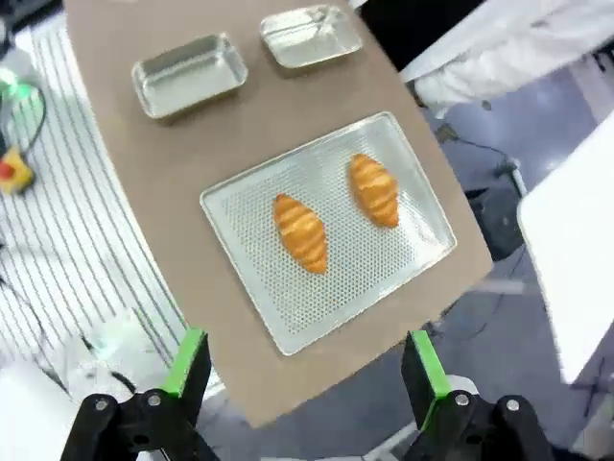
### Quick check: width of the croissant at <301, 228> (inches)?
2.8 in, roughly.

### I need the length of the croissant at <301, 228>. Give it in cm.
around 13.2 cm

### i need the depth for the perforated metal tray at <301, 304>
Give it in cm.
It's roughly 58.1 cm from the lens.

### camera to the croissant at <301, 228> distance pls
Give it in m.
Somewhere near 0.546 m.

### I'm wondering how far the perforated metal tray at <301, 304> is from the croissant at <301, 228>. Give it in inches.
Around 5.3 in.

